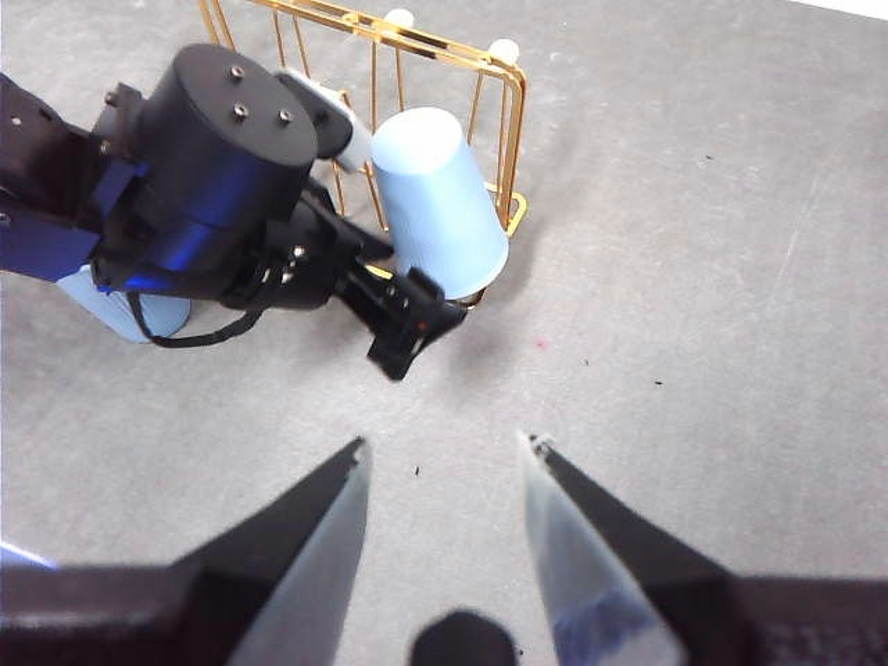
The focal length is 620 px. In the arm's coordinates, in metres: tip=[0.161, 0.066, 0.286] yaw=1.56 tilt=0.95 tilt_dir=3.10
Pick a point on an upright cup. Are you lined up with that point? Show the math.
Upright cup: at (117, 311)
Spot straight below the gripper: (429, 632)
Gap right in the image: about -0.210 m
Gap up in the image: about 0.185 m
Image right, in the arm's axes = (cos(yaw), sin(yaw)) = (cos(1.56), sin(1.56)) = (0.011, 1.000)
Image up, in the arm's axes = (-sin(yaw), cos(yaw)) = (-1.000, 0.011)
Move = gap right * image right + gap up * image up = -0.210 * (0.011, 1.000) + 0.185 * (-1.000, 0.011) = (-0.187, -0.208) m
Goal = tip + move = (0.161, 0.066) + (-0.187, -0.208) = (-0.026, -0.142) m
Distance to move = sqrt((-0.187)^2 + (-0.208)^2) = 0.280 m
Lined up (within 0.02 m)? 0.280 >= 0.02, so no
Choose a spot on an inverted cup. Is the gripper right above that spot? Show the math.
Inverted cup: at (439, 203)
Spot straight below the gripper: (429, 632)
Gap right in the image: about -0.002 m
Gap up in the image: about 0.216 m
Image right, in the arm's axes = (cos(yaw), sin(yaw)) = (cos(1.56), sin(1.56)) = (0.011, 1.000)
Image up, in the arm's axes = (-sin(yaw), cos(yaw)) = (-1.000, 0.011)
Move = gap right * image right + gap up * image up = -0.002 * (0.011, 1.000) + 0.216 * (-1.000, 0.011) = (-0.216, 0.000) m
Goal = tip + move = (0.161, 0.066) + (-0.216, 0.000) = (-0.055, 0.066) m
Distance to move = sqrt((-0.216)^2 + 0.000^2) = 0.216 m
Lined up (within 0.02 m)? 0.216 >= 0.02, so no
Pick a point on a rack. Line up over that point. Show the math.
Rack: at (415, 35)
Spot straight below the gripper: (429, 632)
Gap right in the image: about -0.020 m
Gap up in the image: about 0.300 m
Image right, in the arm's axes = (cos(yaw), sin(yaw)) = (cos(1.56), sin(1.56)) = (0.011, 1.000)
Image up, in the arm's axes = (-sin(yaw), cos(yaw)) = (-1.000, 0.011)
Move = gap right * image right + gap up * image up = -0.020 * (0.011, 1.000) + 0.300 * (-1.000, 0.011) = (-0.300, -0.017) m
Goal = tip + move = (0.161, 0.066) + (-0.300, -0.017) = (-0.139, 0.049) m
Distance to move = sqrt((-0.300)^2 + (-0.017)^2) = 0.300 m
Already lined up (within 0.02 m)? 0.300 >= 0.02, so no
